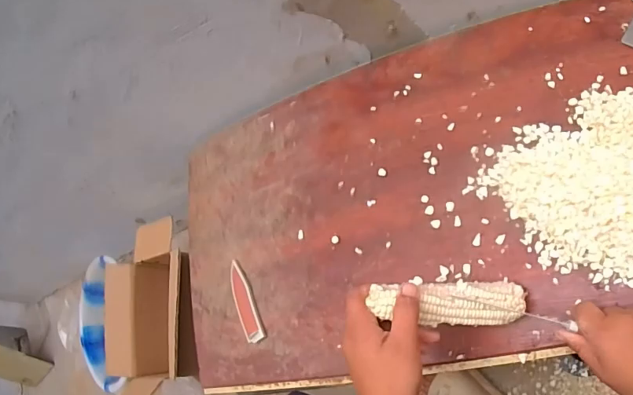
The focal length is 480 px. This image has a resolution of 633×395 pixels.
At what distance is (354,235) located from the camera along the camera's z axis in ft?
1.897

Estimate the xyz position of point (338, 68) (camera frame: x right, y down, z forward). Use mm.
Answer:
(24, -181, 665)

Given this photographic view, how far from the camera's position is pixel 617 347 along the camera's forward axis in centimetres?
31.6

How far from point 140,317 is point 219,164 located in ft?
1.539

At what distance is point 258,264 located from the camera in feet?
2.176

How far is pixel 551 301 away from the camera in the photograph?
0.431 meters

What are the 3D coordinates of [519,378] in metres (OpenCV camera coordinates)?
(0.312, 0.285, 0.670)

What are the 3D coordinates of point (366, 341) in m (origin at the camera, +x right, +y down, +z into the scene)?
(0.039, 0.116, 0.378)

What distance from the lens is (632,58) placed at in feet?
1.399

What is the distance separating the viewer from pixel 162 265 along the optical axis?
1003mm

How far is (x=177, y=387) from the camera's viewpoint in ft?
3.598

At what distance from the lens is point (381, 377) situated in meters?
0.363

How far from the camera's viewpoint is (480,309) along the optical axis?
0.404 m
